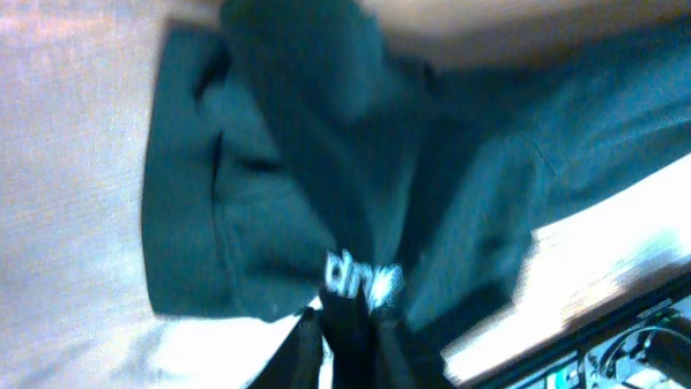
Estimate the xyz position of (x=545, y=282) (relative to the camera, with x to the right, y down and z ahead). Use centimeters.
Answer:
(19.7, 8.6, 36.5)

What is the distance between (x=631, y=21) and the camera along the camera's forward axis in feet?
1.028

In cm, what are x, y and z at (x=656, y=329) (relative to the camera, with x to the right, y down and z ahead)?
(32.8, 14.2, 38.7)

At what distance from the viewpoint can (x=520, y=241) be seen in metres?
0.332

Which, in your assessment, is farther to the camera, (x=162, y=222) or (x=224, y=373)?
(x=224, y=373)

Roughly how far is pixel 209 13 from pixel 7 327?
23.4 cm

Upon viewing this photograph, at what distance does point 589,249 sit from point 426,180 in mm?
219

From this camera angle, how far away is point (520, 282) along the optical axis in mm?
353

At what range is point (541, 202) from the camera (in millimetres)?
323

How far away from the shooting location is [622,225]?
0.375 meters

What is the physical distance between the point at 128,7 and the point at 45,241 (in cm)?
15.0

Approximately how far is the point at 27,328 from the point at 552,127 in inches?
15.53

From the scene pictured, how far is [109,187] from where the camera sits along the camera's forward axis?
23.3 cm

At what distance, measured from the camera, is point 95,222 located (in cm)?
23.6

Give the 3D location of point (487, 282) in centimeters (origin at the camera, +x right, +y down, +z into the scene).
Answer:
(12.5, 7.8, 33.0)

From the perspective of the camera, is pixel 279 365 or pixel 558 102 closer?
pixel 279 365

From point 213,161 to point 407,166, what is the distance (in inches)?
5.23

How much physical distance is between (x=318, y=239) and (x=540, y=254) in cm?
22.3

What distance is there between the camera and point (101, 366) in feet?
0.856

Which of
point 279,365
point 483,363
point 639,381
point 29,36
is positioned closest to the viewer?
point 279,365

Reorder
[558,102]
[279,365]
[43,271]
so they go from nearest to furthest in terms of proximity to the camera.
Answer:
1. [279,365]
2. [43,271]
3. [558,102]

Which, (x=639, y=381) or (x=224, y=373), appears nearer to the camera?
(x=224, y=373)

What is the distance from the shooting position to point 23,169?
218 millimetres
